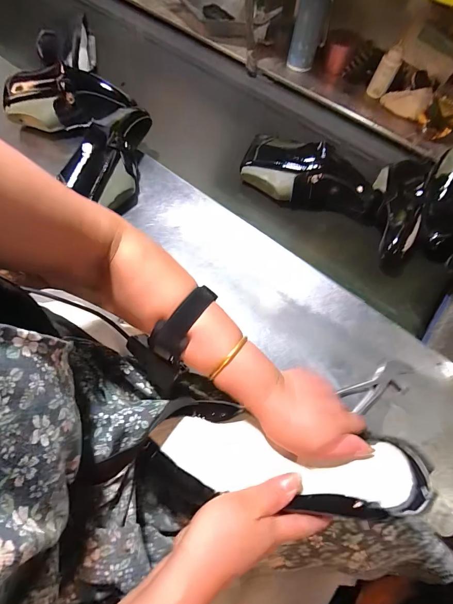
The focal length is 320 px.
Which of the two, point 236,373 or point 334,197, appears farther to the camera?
point 334,197

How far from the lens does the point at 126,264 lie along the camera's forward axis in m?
0.29

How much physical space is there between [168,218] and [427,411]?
53.4cm

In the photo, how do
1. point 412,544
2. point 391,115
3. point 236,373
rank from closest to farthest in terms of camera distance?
point 236,373, point 412,544, point 391,115

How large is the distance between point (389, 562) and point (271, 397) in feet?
0.89

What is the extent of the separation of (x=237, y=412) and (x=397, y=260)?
49.1 centimetres

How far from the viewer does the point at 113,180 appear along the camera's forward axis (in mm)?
574

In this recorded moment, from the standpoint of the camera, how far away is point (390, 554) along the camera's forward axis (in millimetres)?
361

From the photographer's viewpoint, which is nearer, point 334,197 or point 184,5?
point 334,197

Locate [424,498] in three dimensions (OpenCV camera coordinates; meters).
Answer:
(0.179, 0.178, 0.285)

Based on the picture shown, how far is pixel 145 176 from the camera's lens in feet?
2.10

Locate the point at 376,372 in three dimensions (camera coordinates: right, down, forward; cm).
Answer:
(22.8, 10.8, 48.1)

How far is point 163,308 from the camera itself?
29.3 centimetres

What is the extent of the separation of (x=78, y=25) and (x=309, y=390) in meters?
0.94

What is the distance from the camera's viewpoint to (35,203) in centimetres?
21.1

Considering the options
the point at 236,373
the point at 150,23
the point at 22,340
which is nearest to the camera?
the point at 22,340

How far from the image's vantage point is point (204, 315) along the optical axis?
0.998 ft

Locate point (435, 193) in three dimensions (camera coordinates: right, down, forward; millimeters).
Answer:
(430, -223, 650)

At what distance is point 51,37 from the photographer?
78.5 centimetres

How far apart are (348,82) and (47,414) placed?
1.07 meters

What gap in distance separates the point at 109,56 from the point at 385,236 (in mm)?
1089

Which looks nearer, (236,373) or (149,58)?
(236,373)

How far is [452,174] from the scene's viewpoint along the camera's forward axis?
2.102ft
